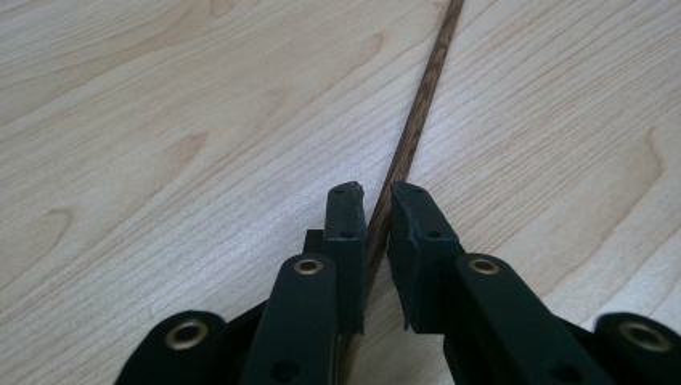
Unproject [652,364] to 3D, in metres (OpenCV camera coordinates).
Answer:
(0.047, 0.026, 0.052)

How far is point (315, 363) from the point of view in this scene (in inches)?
1.93

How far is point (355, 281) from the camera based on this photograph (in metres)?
0.080

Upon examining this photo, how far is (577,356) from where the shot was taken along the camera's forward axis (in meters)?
0.049

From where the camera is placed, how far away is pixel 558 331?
53 mm

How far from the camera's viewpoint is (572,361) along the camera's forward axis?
0.048 m

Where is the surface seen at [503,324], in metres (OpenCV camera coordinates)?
(0.025, 0.021, 0.054)

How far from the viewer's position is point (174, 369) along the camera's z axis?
0.053m

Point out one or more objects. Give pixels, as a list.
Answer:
- stick [413, 133]

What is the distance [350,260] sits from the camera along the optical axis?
0.080 metres

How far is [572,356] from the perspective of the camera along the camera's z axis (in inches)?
1.91
